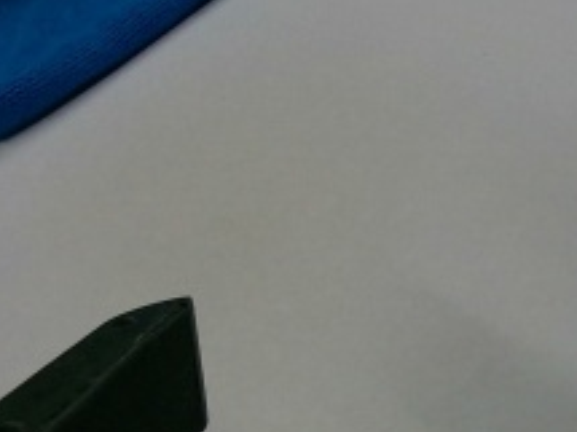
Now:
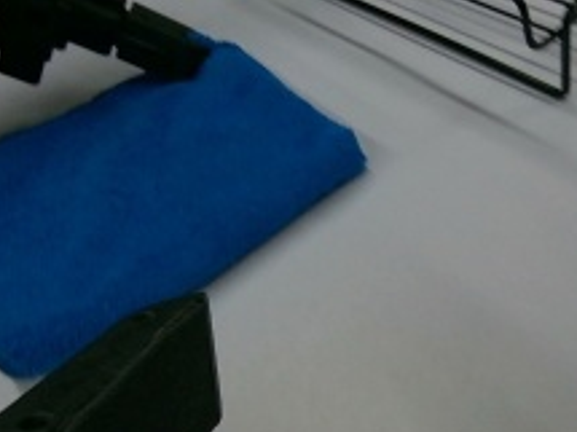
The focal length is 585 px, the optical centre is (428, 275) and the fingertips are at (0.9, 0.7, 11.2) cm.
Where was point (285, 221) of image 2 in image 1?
[172, 20]
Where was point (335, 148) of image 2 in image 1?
out of view
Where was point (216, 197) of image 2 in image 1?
[117, 6]
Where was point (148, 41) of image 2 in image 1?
out of view
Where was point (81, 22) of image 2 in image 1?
out of view
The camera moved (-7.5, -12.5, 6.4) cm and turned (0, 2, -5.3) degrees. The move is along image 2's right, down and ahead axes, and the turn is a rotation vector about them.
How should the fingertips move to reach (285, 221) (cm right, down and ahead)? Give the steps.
Match in image 1: (172, 20)
Lens distortion: small
Corrected for the turn = (172, 20) rotated by (0, -2, 5.3) degrees = (173, -8)
Shift in y = -8 - 221 = -229 px
Pixels from centre = -8 - 275 = -283 px
Depth = (focal length · move down - pixels from centre · move ahead) / shift = (585 · (-12.5) - (-283) · 6.4) / (-229) = (-7312.5 - (-1811.2)) / (-229) = -5501.3 / (-229) = 24.0 cm
Right of the camera = (x - centre x) · depth / focal length = (285 - 428) · 24.0 / 585 = -5.9 cm
Down from the camera = (y - centre y) · depth / focal length = (221 - 275) · 24.0 / 585 = -2.2 cm
From the fingertips = (right, down, depth) - fingertips = (-5.9, -2.2, 24.0) - (0.9, 0.7, 11.2) = (-6.8, -2.9, 12.8) cm
Between the fingers? no
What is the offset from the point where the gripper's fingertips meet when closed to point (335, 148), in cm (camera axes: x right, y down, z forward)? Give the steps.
Match in image 1: out of view, so can't triangulate
Depth by eye ≈ 24.0 cm
Right of the camera = (x - centre x) · depth / focal length = (335 - 428) · 24.0 / 585 = -3.8 cm
Down from the camera = (y - centre y) · depth / focal length = (148 - 275) · 24.0 / 585 = -5.2 cm
From the fingertips = (right, down, depth) - fingertips = (-3.8, -5.2, 24.0) - (0.9, 0.7, 11.2) = (-4.7, -5.9, 12.8) cm
Between the fingers? no
